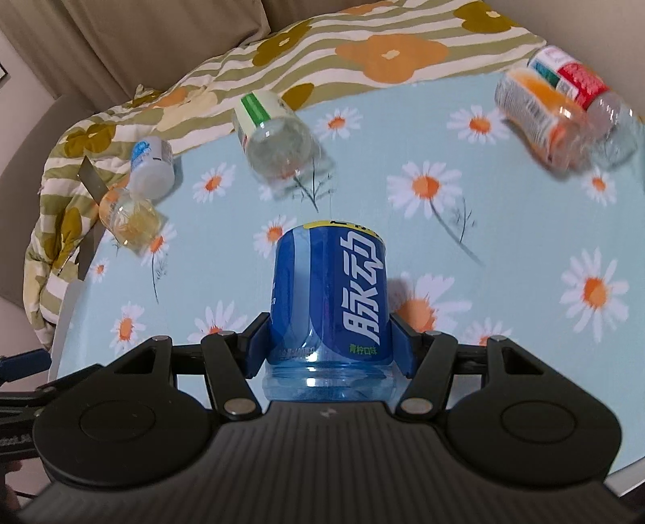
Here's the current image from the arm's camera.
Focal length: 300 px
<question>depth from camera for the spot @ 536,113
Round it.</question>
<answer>~7 inches.</answer>
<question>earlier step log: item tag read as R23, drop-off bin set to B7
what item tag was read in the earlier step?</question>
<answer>item tag R23</answer>
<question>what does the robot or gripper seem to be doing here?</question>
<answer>picking up a plastic bottle</answer>
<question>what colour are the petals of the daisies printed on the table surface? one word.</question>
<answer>white</answer>
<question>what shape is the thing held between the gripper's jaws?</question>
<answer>it's roughly a cylinder.</answer>
